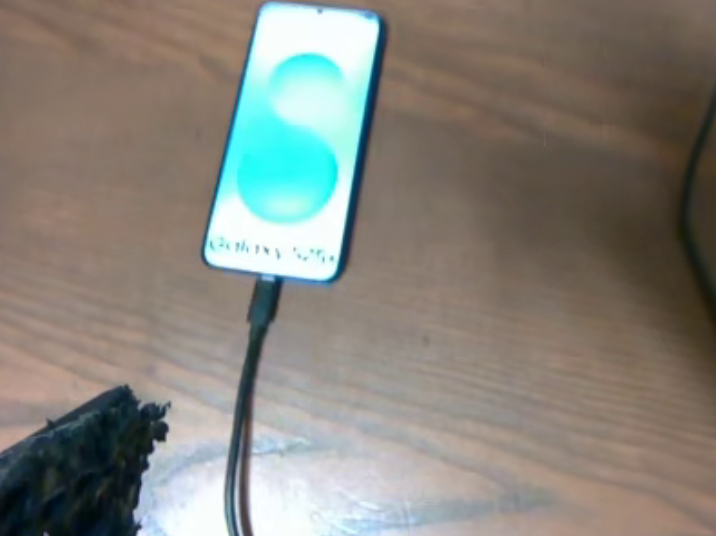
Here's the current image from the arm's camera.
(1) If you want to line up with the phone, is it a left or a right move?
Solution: left
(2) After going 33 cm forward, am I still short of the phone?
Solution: Nope.
